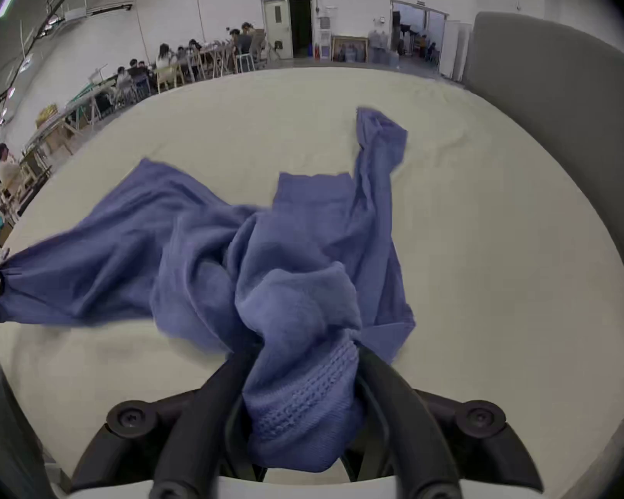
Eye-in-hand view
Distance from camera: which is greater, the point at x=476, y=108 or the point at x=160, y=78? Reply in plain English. Checking the point at x=476, y=108 against the point at x=160, y=78, the farther from the camera turns out to be the point at x=160, y=78.
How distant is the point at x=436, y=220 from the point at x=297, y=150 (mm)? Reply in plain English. The vector from the point at x=297, y=150 to the point at x=436, y=220 has a length of 205 millimetres.
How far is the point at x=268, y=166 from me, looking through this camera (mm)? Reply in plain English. The scene depth at the point at x=268, y=166 is 270 millimetres.
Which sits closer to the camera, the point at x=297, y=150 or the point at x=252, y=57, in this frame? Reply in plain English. In this photo, of the point at x=297, y=150 and the point at x=252, y=57, the one closer to the camera is the point at x=297, y=150.
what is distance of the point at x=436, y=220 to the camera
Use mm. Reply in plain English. In this image, the depth of the point at x=436, y=220 is roughly 208 millimetres.
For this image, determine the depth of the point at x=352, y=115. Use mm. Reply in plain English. From where the picture was taken, the point at x=352, y=115 is about 375 millimetres away.
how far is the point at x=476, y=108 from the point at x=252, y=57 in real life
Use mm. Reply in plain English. A string stretched from the point at x=252, y=57 to the point at x=476, y=108 would measure 4931 millimetres.
